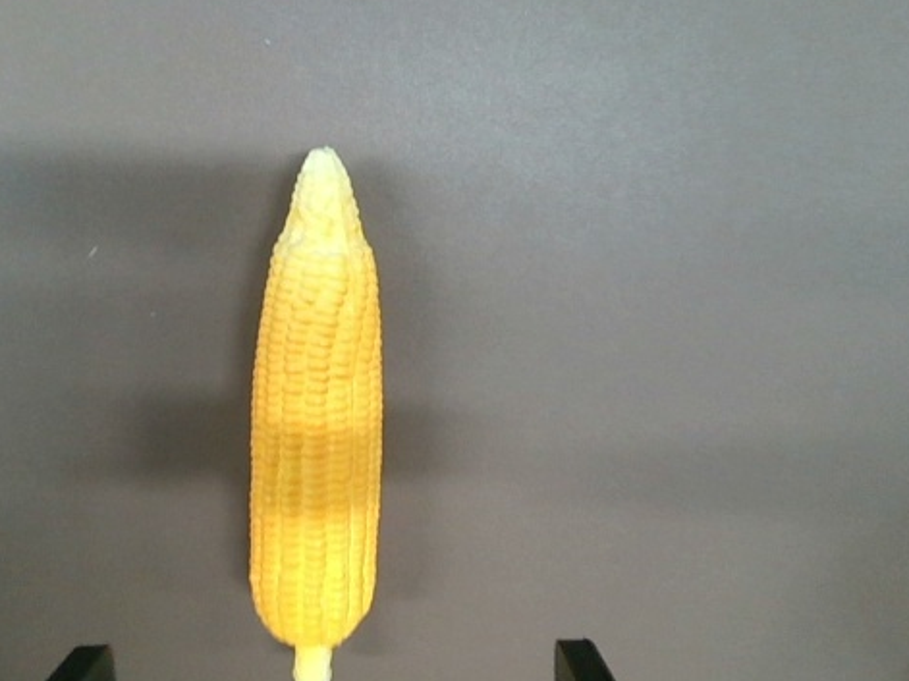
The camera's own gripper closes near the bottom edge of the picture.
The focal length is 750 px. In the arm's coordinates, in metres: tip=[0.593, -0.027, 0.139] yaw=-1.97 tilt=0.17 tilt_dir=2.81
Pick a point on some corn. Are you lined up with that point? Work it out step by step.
Corn: pixel (317, 435)
Spot straight below the gripper: (348, 480)
Gap right in the image ≈ -0.010 m
Gap up in the image ≈ 0.018 m
Image right, in the arm's axes = (cos(yaw), sin(yaw)) = (cos(-1.97), sin(-1.97)) = (-0.389, -0.921)
Image up, in the arm's axes = (-sin(yaw), cos(yaw)) = (0.921, -0.389)
Move = gap right × image right + gap up × image up = -0.010 × (-0.389, -0.921) + 0.018 × (0.921, -0.389) = (0.020, 0.002) m
New position = tip + move = (0.593, -0.027) + (0.020, 0.002) = (0.613, -0.025) m
Length of the move = √(0.020² + 0.002²) = 0.02010 m
Lined up (within 0.02 m)? 0.02010 ≥ 0.02, so no
